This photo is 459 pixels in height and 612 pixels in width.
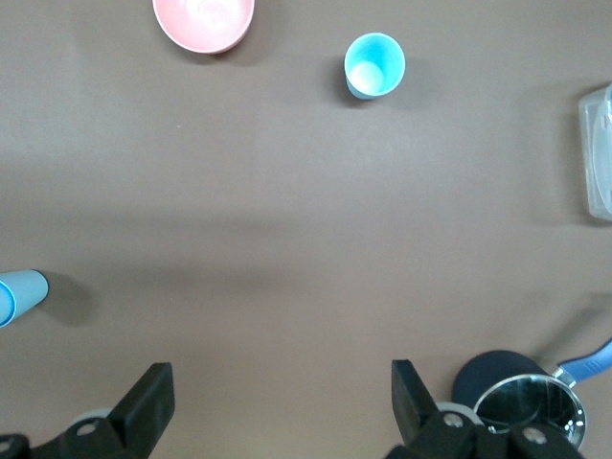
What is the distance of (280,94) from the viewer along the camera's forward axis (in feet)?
1.859

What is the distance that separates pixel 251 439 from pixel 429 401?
2.101 feet

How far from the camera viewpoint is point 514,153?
569mm

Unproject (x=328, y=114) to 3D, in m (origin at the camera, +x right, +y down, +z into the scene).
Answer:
(0.035, -0.176, 0.569)

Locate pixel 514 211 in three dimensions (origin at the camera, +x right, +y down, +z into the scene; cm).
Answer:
(33.1, -2.9, 58.1)

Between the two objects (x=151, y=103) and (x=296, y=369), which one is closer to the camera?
(x=151, y=103)

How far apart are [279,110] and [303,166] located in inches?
3.63

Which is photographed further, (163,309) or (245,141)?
(163,309)

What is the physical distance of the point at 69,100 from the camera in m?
0.577

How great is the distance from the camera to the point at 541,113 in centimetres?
55.9

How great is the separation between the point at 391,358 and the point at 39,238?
0.619 meters

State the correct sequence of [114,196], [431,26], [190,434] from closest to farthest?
[431,26] → [114,196] → [190,434]

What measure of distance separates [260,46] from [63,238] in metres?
0.442

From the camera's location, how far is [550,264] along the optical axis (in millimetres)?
592

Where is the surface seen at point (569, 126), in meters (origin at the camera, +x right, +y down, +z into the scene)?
(0.404, -0.157, 0.560)

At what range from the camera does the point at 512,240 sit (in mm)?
588

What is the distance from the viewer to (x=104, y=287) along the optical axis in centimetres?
61.9

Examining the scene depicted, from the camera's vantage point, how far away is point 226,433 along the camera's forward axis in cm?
65.3

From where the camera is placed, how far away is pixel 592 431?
63.2cm

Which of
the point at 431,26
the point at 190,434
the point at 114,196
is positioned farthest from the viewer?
the point at 190,434

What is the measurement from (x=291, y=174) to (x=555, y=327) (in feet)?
1.650

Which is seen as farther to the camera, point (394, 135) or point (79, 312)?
point (79, 312)

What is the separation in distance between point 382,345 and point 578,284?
1.098 ft
